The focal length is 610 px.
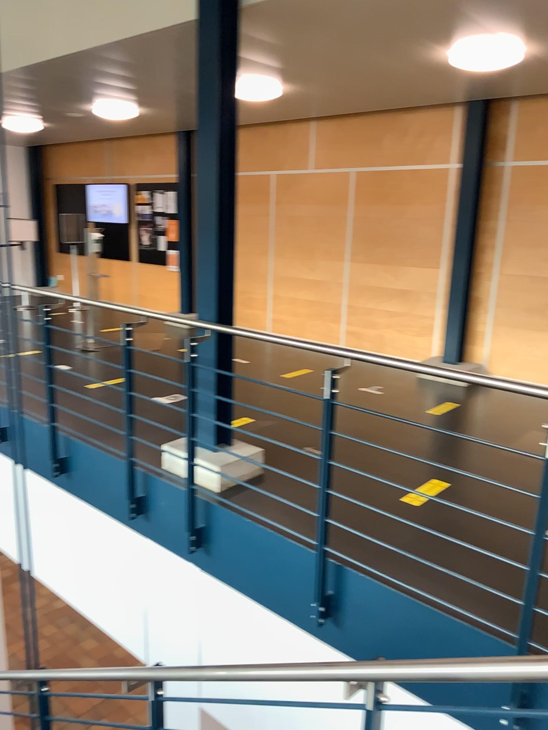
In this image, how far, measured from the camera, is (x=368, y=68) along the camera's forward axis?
420 centimetres

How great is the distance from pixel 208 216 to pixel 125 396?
3.81ft

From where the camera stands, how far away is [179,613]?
11.9 ft

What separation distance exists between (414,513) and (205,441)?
1200mm

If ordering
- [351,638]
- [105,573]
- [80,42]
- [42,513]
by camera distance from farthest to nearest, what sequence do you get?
[42,513]
[105,573]
[80,42]
[351,638]

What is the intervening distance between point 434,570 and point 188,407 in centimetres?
147

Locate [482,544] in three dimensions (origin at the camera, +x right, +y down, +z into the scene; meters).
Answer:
(0.98, 0.88, 2.84)

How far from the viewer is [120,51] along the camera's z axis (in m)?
4.19

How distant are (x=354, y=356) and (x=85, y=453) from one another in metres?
2.21

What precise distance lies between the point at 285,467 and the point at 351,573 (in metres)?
1.03

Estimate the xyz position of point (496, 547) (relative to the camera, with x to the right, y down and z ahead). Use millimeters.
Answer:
(1036, 883, 2805)

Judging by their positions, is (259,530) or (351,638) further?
(259,530)

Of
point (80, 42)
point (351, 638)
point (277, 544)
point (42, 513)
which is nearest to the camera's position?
point (351, 638)

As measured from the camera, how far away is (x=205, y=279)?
3.43m

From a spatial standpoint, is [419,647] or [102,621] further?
[102,621]

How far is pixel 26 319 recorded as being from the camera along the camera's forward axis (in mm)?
2602

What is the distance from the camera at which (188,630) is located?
11.8 feet

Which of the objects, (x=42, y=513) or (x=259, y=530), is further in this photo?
(x=42, y=513)

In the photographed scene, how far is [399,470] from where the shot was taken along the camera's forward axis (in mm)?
3848

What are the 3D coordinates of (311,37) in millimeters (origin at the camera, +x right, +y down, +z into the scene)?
(225, -1886, 3568)

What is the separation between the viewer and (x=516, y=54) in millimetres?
3727

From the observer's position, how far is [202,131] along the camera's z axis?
337 centimetres

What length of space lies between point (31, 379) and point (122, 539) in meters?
1.66
